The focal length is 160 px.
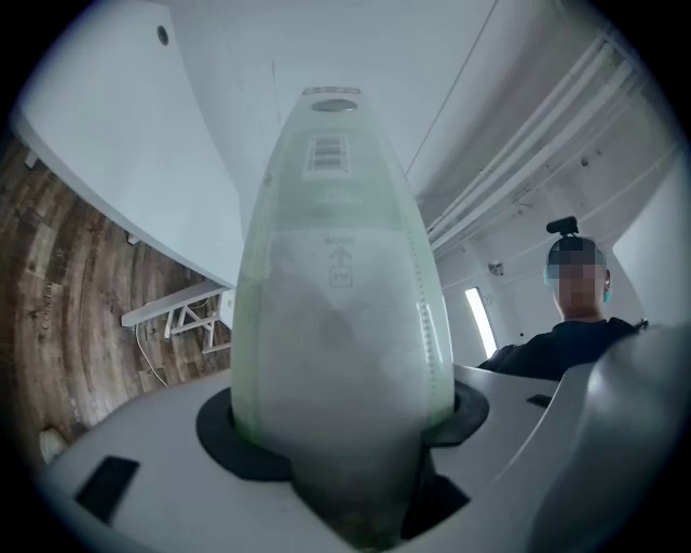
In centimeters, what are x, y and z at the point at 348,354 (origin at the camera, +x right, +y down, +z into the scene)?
(0.1, 3.3, 6.3)

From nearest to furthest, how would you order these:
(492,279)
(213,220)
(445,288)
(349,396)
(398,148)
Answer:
(349,396), (213,220), (398,148), (492,279), (445,288)

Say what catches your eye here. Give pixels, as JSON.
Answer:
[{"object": "panel", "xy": [336, 304]}]

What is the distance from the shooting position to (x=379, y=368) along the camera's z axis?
0.062m

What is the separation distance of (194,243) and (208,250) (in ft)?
0.256

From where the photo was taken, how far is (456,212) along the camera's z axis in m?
1.458

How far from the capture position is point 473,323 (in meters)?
2.089

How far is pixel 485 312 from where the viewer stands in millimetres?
1459

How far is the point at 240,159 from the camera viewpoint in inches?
28.05

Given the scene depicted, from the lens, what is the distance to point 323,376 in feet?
0.199

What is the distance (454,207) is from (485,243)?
108.0 cm

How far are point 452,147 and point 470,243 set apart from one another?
1.595m

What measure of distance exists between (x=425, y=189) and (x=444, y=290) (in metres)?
1.715

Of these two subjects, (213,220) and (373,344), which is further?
(213,220)

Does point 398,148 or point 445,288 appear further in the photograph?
point 445,288

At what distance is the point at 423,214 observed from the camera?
85.18 inches

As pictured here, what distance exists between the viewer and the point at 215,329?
130.5 centimetres

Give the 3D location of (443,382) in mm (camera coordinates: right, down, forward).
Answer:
(45, 49, 61)
